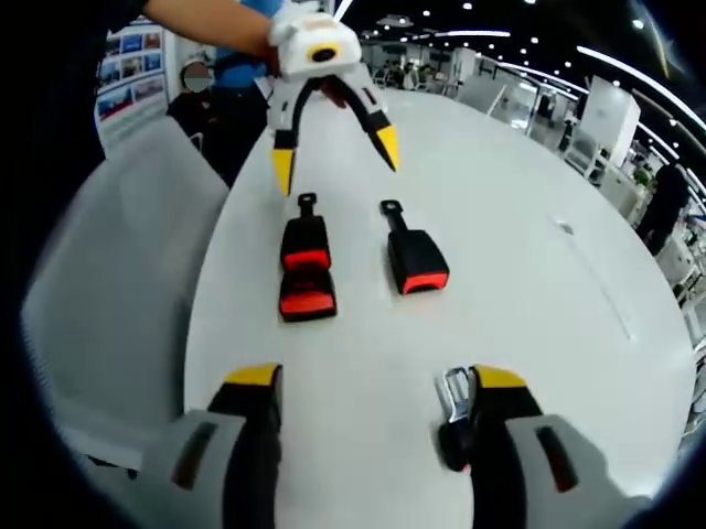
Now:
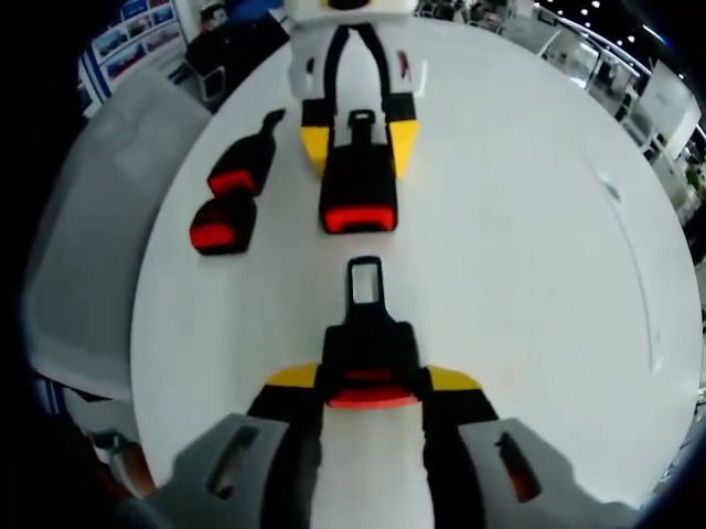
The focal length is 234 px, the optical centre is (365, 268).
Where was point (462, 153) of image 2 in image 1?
[463, 227]
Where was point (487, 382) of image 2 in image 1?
[521, 366]
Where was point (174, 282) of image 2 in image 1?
[251, 348]
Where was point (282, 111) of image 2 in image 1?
[313, 195]
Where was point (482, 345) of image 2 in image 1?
[511, 345]
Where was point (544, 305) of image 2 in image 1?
[538, 315]
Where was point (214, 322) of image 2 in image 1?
[318, 376]
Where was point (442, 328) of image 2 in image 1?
[487, 341]
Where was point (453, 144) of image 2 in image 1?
[456, 221]
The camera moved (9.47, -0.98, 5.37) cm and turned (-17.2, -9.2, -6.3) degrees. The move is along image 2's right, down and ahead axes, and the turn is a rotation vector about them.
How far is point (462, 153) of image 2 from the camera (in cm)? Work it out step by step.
Same point in image 1: (463, 227)
Lens distortion: too large to triangulate
Depth ~ 18.8 cm
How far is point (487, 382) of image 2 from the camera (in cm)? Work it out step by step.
Same point in image 1: (521, 366)
Lens distortion: too large to triangulate
Depth ~ 11.6 cm
